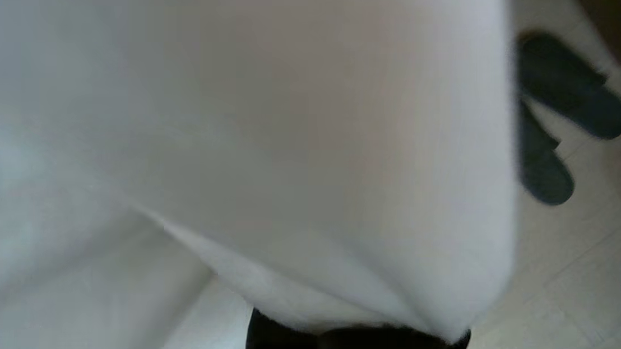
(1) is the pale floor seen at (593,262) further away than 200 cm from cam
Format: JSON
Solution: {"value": false}
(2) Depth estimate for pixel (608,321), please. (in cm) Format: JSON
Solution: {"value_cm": 82.2}
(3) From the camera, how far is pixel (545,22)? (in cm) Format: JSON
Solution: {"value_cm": 67.3}
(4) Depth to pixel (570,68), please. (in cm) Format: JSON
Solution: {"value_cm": 65.1}
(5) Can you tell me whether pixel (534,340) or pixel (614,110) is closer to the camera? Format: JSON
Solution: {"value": "pixel (614,110)"}
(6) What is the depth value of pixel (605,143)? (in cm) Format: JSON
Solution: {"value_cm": 72.4}
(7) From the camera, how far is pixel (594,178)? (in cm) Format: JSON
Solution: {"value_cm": 73.8}
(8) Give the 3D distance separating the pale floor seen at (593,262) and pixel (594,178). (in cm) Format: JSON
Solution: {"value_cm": 19.2}
